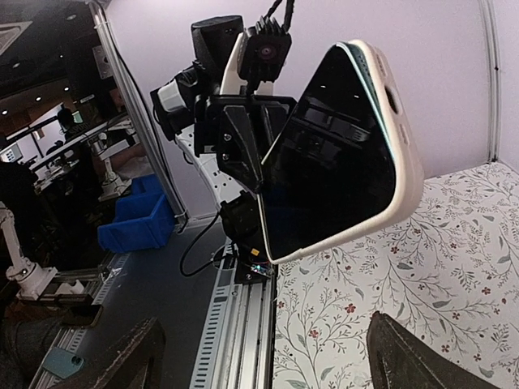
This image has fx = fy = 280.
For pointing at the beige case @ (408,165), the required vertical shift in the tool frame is up.
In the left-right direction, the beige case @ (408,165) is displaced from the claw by 4 centimeters right.
